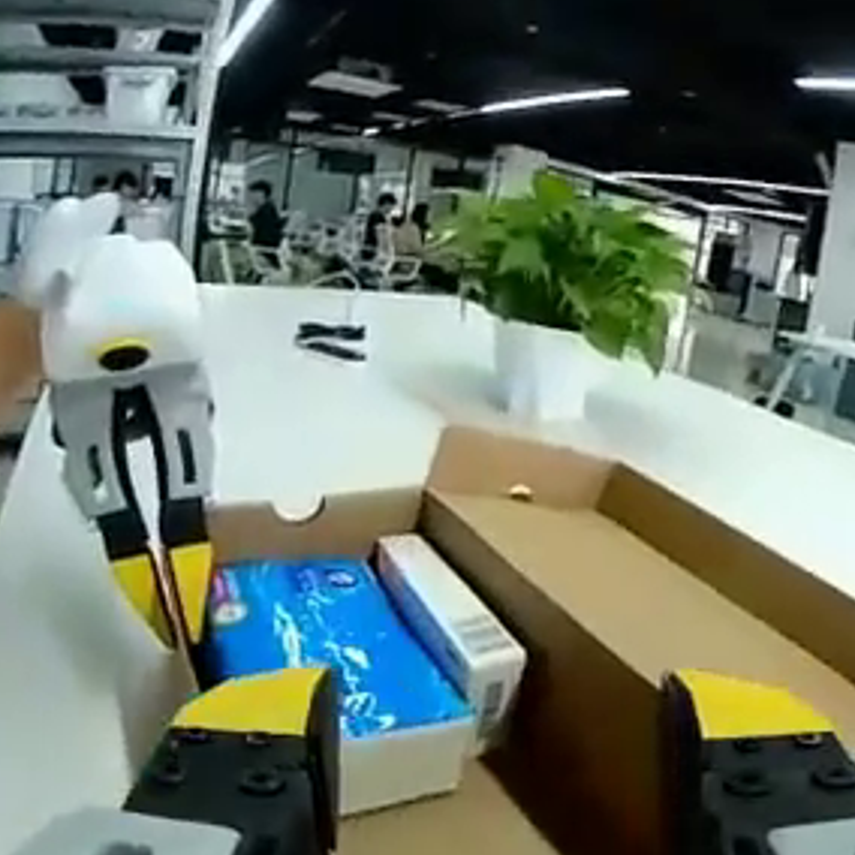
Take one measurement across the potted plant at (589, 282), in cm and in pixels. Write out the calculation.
Real size ≈ 25.9 cm
Edges: (498, 318), (681, 247)
Size in the image = sqrt((681 - 498)^2 + (318 - 247)^2) = 196 px
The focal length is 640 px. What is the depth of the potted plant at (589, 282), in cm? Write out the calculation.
Depth = focal length * real size / size in the image = 640 * 25.9 / 196 = 84.6 cm
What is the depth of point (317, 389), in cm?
84.9
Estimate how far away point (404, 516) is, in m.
0.360
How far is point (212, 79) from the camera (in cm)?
196.8
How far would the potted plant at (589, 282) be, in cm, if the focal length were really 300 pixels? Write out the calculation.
Depth = focal length * real size / size in the image = 300 * 25.9 / 196 = 39.6 cm
